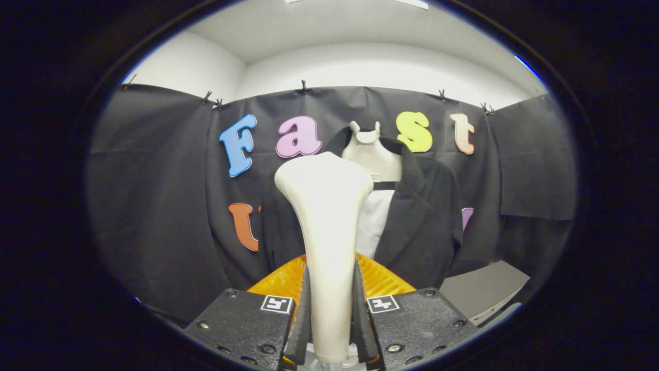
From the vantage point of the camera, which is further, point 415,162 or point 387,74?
point 387,74

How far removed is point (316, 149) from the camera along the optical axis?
739 millimetres

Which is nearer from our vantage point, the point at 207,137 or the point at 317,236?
the point at 317,236

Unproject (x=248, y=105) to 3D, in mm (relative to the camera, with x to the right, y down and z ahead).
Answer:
(-494, -543, 751)

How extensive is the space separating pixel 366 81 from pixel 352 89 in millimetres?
125

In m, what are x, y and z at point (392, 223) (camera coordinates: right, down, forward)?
(0.094, 0.067, 0.251)

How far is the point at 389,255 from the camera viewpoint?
240mm

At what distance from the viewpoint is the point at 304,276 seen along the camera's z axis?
3.82 inches

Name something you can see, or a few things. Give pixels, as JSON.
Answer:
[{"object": "ceiling", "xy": [330, 31]}]

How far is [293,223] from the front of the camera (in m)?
0.277

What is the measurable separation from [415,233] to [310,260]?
0.695 feet

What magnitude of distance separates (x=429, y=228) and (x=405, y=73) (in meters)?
1.032

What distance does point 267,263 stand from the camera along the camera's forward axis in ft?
0.986

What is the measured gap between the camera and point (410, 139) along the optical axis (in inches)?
28.13

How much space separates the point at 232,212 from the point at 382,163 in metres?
0.821

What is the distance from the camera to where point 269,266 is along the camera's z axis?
29.5cm

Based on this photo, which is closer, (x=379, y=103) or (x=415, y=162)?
(x=415, y=162)

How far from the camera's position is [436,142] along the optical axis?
69.8cm
